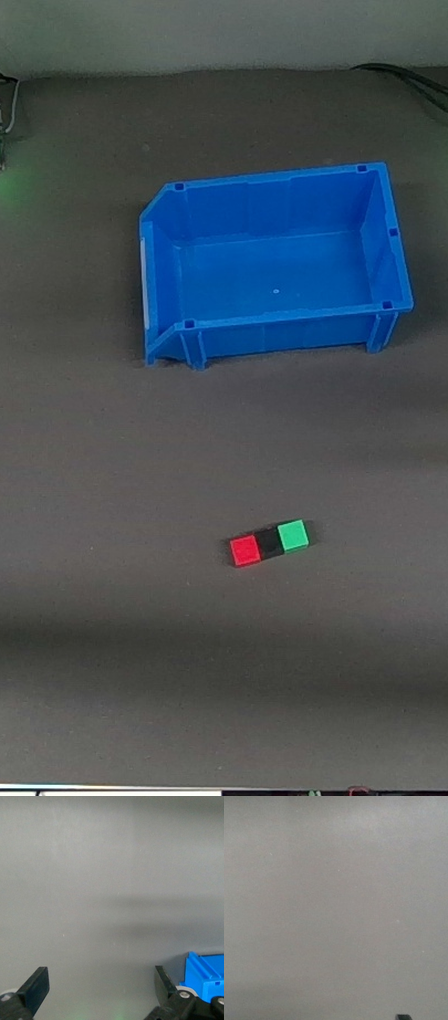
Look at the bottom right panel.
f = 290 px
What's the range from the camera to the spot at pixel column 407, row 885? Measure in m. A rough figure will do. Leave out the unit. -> 0.62
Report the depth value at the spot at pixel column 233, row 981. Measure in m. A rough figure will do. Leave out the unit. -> 0.62
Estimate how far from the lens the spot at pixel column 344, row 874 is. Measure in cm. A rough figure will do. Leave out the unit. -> 61
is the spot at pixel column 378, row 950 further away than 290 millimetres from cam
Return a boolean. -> true
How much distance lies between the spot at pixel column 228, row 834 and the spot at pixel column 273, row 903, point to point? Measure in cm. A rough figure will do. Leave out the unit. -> 17
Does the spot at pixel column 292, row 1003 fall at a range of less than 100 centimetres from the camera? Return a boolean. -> true
